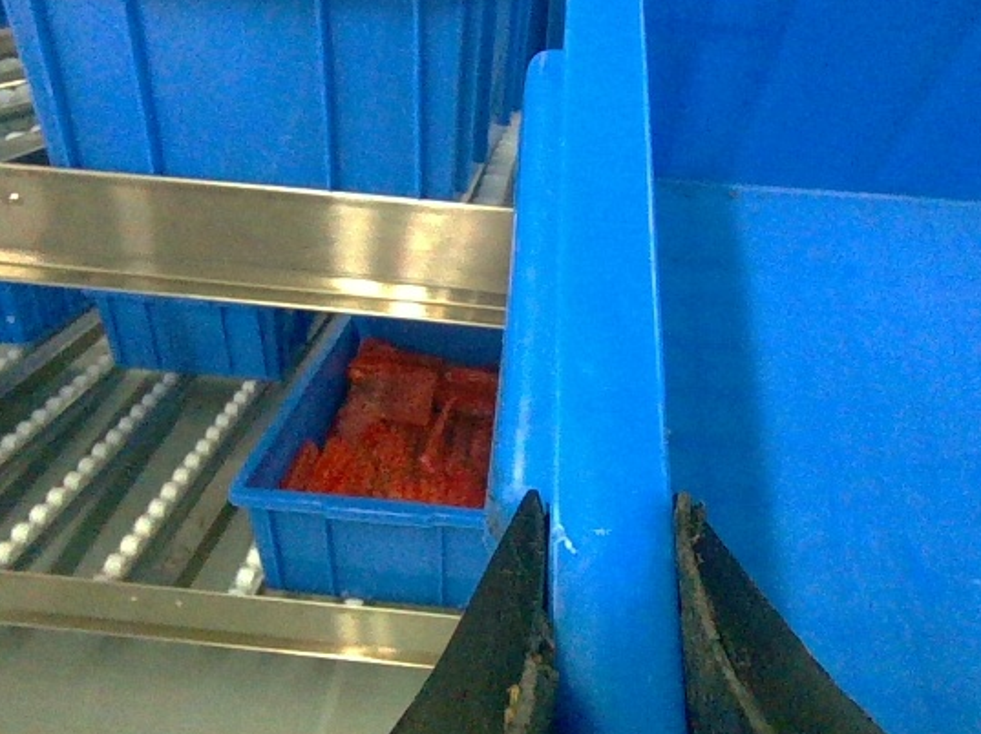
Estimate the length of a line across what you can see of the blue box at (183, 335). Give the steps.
Real size: about 30.9 cm
Edges: (107, 328), (299, 347)
Size in pixels = sqrt((299 - 107)^2 + (347 - 328)^2) = 193 px
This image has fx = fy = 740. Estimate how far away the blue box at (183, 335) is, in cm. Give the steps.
Depth = focal length * real size / size in pixels = 740 * 30.9 / 193 = 118.5 cm
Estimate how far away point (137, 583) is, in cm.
89.7
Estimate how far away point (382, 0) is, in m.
0.480
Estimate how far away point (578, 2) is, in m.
0.134
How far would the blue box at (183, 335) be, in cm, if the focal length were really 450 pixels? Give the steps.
Depth = focal length * real size / size in pixels = 450 * 30.9 / 193 = 72.0 cm
